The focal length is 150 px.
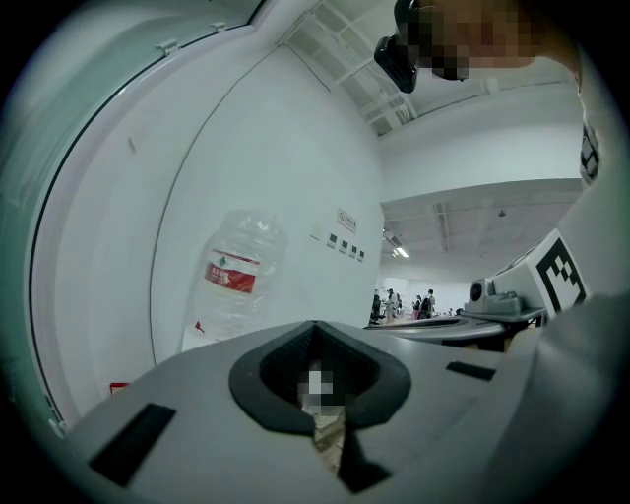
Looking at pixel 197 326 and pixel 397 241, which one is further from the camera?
pixel 397 241

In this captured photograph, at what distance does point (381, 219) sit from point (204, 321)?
1.718 m

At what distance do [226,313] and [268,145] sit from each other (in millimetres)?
825

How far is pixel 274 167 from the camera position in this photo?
0.725 meters

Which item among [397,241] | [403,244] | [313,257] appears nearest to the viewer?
[313,257]

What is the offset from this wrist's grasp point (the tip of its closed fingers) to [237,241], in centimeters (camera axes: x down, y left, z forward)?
(-8.1, 23.1, 30.1)

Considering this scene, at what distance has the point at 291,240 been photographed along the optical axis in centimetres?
80.1

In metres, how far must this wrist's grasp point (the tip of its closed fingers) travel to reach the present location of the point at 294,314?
0.761

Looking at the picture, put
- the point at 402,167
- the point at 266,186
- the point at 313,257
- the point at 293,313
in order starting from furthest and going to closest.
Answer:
the point at 402,167, the point at 313,257, the point at 293,313, the point at 266,186

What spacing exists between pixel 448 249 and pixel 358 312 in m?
6.079

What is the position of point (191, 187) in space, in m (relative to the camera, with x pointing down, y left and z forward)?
(-0.254, 0.486, 0.470)

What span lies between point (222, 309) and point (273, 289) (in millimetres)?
169

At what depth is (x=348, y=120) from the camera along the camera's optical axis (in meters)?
1.288

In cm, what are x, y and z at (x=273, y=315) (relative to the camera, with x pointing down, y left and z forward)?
(33.0, 20.5, 71.2)

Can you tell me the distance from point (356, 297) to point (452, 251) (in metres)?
6.282

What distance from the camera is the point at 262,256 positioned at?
0.437 metres

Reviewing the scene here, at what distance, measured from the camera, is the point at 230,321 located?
1.227 feet

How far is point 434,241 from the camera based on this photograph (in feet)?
14.380

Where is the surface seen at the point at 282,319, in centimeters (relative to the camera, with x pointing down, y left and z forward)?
(36.5, 16.7, 74.4)

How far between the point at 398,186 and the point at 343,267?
3.827ft

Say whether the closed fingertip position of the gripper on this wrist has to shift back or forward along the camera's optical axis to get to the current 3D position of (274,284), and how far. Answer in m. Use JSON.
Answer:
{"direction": "forward", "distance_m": 0.369}

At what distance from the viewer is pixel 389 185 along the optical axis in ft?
5.075

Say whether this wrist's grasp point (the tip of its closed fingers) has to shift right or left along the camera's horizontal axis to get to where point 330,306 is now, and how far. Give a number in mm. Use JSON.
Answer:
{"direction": "right", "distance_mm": 108}

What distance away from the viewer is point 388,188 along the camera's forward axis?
154.7 cm

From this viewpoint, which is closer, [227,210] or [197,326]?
[197,326]

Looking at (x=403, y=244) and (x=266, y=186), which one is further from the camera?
(x=403, y=244)

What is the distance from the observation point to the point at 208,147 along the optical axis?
1.629ft
